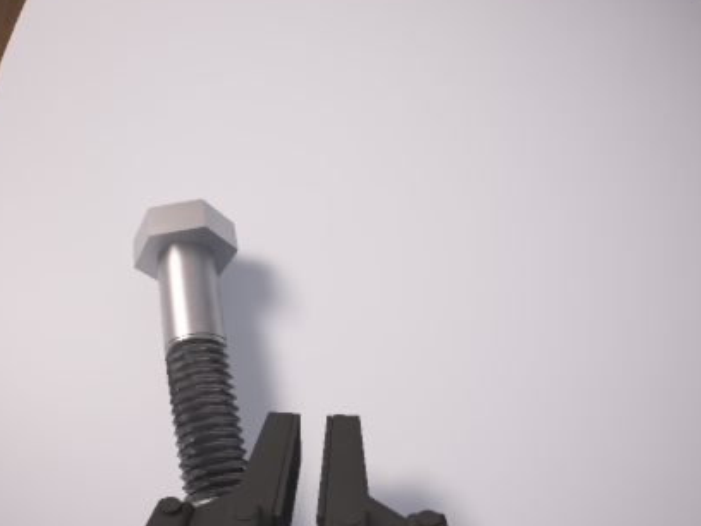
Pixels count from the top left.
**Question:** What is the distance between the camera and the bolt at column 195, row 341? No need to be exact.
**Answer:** 15 cm

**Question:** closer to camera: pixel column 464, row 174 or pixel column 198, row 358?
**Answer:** pixel column 198, row 358

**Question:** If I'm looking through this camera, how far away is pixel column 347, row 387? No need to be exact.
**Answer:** 17 cm

